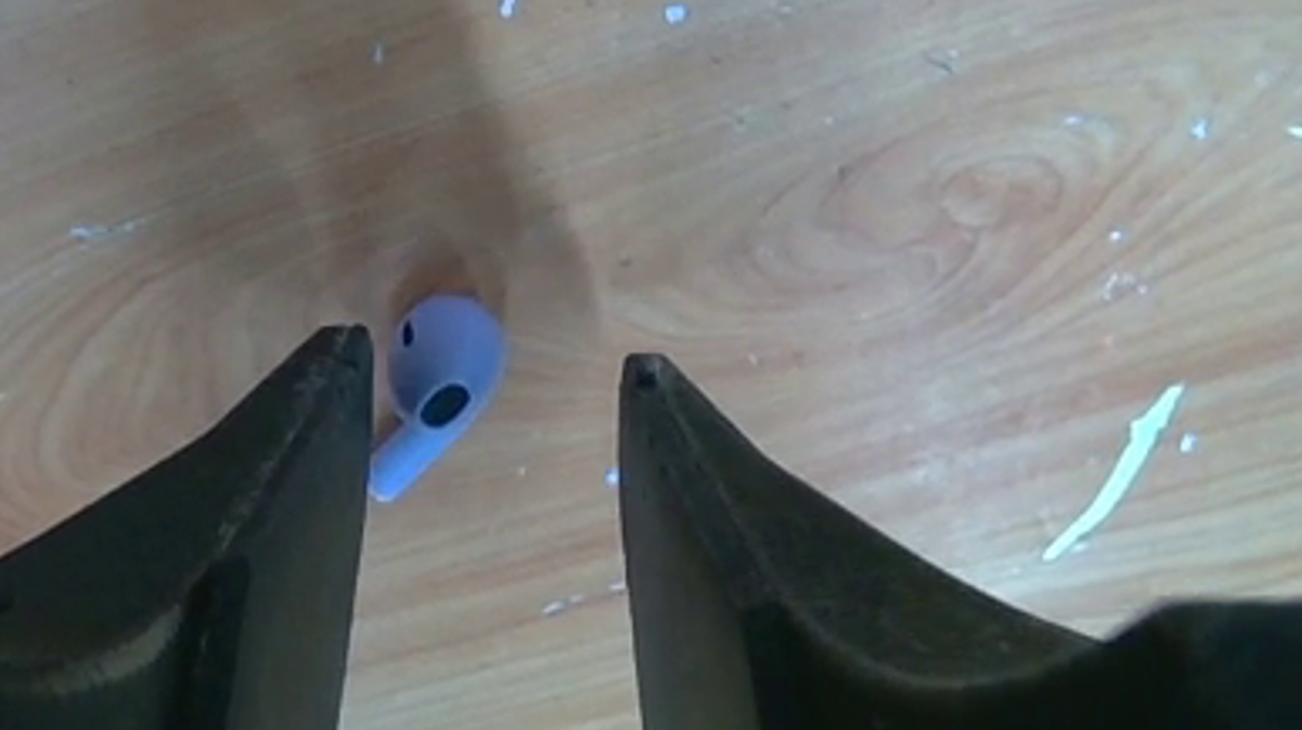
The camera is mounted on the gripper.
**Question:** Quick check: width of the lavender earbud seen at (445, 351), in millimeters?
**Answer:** Around 11 mm across.

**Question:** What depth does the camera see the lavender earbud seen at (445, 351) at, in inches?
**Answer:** Its depth is about 5.9 in.

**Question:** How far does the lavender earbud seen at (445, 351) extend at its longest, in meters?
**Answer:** Estimated 0.021 m.

